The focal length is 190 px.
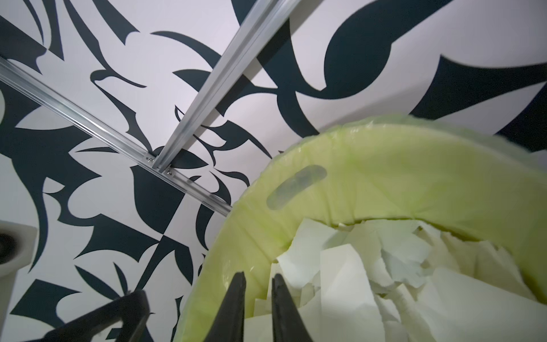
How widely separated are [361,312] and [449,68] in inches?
9.93

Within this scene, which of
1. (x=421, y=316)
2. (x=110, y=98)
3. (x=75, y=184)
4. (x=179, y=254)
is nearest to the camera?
(x=421, y=316)

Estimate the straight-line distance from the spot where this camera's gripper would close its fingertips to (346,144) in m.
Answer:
0.14

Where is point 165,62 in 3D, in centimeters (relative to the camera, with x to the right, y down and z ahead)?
(-14.9, -15.6, 29.2)

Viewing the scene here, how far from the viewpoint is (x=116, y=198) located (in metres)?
0.49

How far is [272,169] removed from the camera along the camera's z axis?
222 millimetres

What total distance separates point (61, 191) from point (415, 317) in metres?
0.64

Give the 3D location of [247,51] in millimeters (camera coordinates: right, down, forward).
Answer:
(-18, -130, 220)

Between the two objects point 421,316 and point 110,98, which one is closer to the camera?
point 421,316

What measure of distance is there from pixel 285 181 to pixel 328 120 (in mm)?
131

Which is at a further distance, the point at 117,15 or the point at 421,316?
the point at 117,15

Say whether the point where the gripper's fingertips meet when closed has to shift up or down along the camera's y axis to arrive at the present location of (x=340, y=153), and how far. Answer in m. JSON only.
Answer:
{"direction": "up", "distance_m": 0.068}

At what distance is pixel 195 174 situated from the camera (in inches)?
21.14

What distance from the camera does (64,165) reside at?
443mm

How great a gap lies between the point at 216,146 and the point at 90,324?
33.9 centimetres

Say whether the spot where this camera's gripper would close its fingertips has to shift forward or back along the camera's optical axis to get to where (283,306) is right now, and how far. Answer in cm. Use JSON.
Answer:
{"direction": "back", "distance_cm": 2.5}

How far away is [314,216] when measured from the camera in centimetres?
25.7

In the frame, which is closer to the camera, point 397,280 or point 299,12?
point 397,280

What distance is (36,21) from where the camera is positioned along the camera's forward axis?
0.30m

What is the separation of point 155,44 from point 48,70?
30.1 cm

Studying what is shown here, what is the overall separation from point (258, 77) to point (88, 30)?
0.876 feet

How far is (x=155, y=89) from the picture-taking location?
339mm

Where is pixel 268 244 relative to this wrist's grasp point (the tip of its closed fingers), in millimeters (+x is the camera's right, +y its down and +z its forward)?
(6, 40, 163)

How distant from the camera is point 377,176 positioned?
0.19 meters

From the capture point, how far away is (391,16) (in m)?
0.19

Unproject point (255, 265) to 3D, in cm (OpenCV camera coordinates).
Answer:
(-1.1, 11.3, 25.1)

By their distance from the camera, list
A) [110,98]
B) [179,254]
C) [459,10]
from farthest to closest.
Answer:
[179,254] → [110,98] → [459,10]
